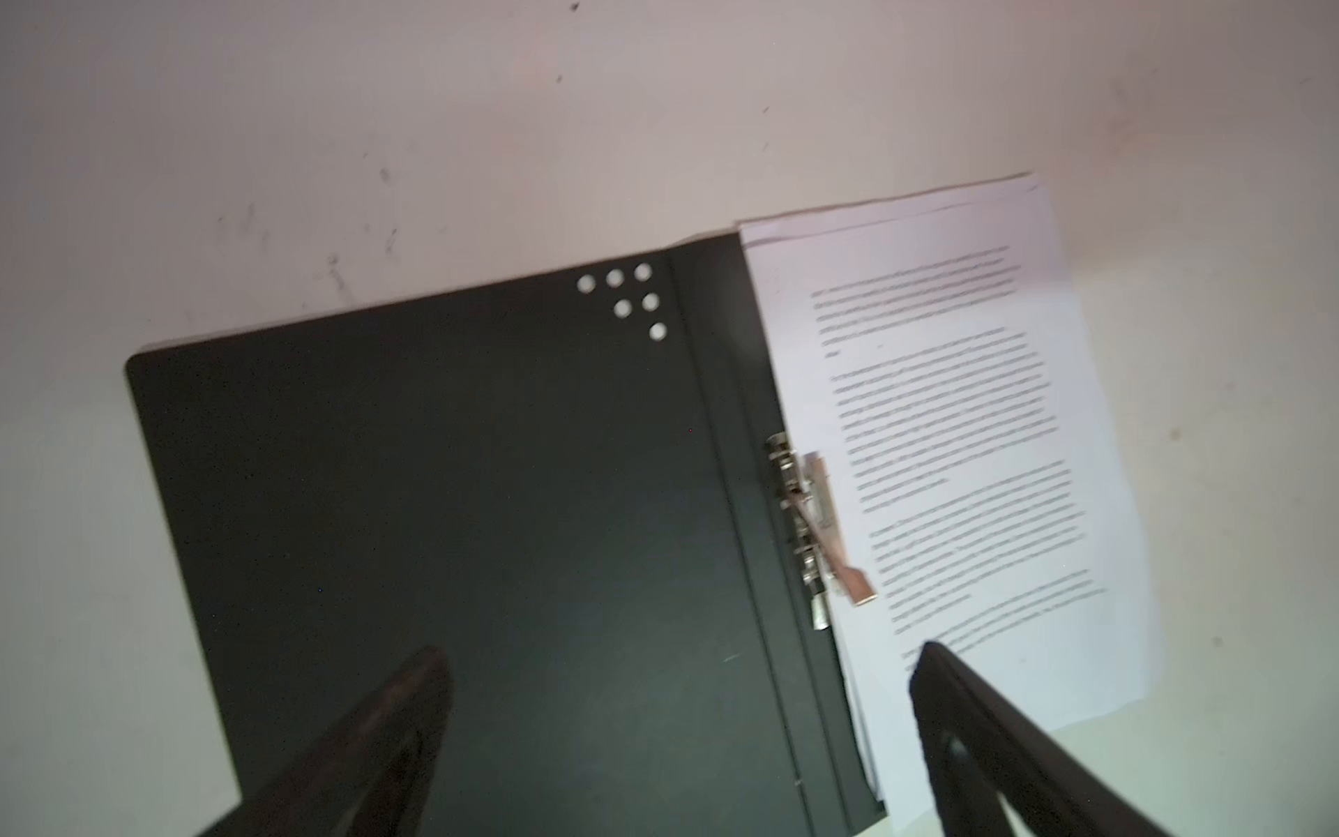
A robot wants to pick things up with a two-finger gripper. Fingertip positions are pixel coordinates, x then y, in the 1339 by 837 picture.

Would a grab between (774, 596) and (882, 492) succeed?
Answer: Yes

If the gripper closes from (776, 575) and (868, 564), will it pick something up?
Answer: Yes

